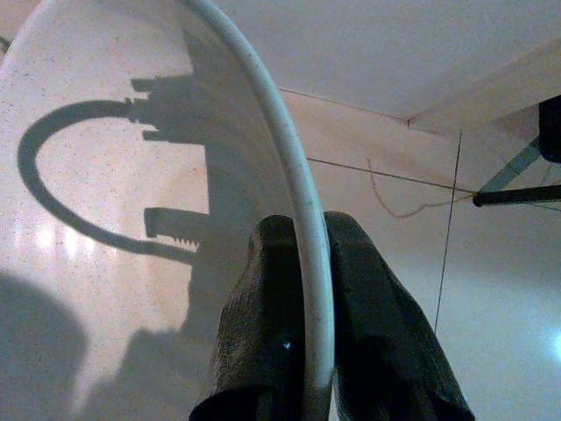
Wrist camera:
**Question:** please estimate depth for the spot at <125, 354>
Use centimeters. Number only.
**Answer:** 13.7

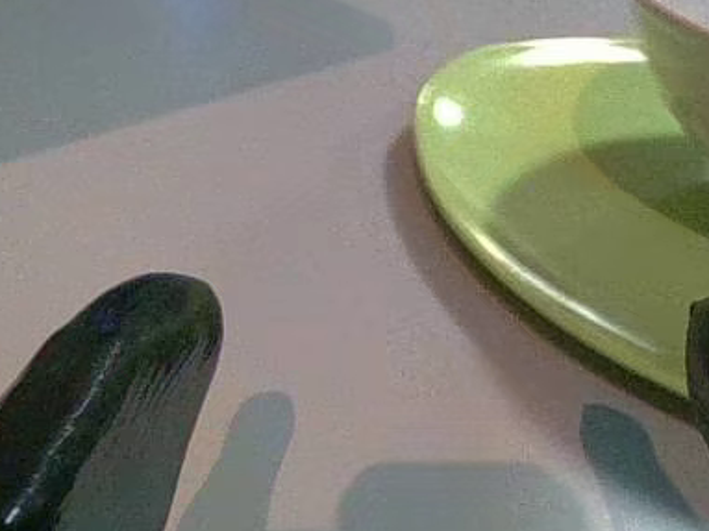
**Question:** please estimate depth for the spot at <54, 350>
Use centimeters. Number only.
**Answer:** 7.8

